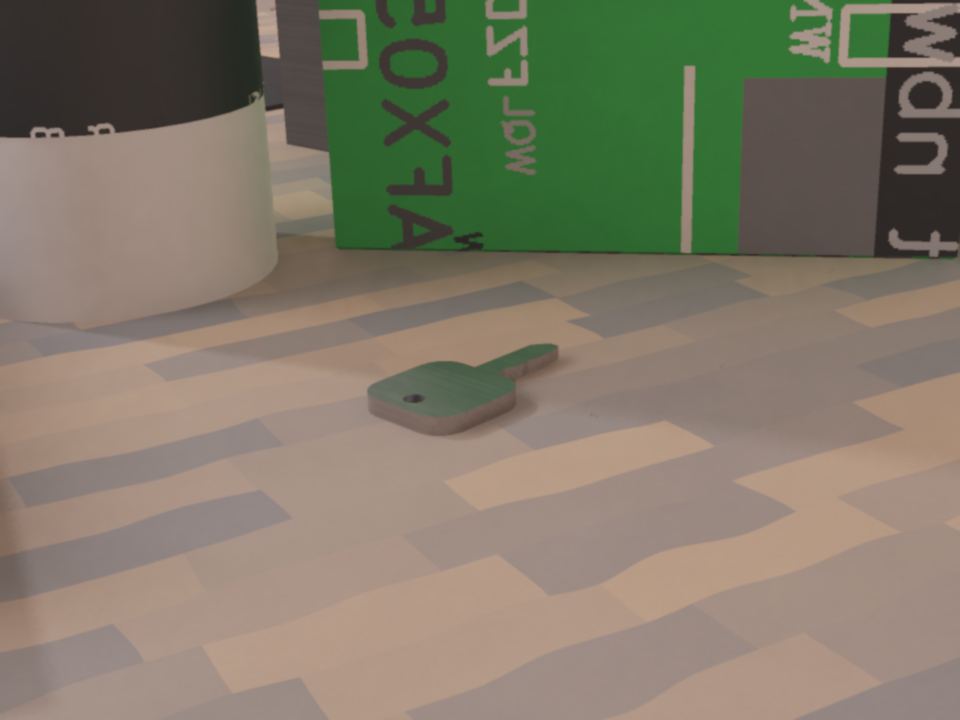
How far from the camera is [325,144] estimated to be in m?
0.45

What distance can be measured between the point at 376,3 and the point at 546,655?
0.627 ft

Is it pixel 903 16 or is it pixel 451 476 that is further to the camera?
pixel 903 16

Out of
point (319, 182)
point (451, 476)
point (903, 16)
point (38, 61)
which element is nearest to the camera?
point (451, 476)

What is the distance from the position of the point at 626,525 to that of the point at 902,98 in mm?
150

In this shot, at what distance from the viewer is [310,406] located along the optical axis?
0.856 ft

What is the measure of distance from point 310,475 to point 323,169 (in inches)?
8.37

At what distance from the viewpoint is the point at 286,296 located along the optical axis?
1.051 feet

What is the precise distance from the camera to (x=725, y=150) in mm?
328

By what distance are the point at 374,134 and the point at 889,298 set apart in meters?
0.12

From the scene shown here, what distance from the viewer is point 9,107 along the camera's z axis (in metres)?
0.29

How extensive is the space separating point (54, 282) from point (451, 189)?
94 millimetres

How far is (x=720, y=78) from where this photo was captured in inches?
12.71

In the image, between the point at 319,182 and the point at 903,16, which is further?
the point at 319,182

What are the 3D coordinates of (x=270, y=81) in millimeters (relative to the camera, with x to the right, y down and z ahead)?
(-82, -109, 564)

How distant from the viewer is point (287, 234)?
0.37 m

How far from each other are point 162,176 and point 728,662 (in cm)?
17.5

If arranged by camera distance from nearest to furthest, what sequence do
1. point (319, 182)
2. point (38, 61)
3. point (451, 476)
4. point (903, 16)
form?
point (451, 476) < point (38, 61) < point (903, 16) < point (319, 182)

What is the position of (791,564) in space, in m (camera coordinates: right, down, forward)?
(0.044, 0.029, 0.202)

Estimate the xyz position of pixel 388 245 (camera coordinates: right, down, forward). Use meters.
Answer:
(-0.022, -0.028, 0.350)

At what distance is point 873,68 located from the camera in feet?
1.04

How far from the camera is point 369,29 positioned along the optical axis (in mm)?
331
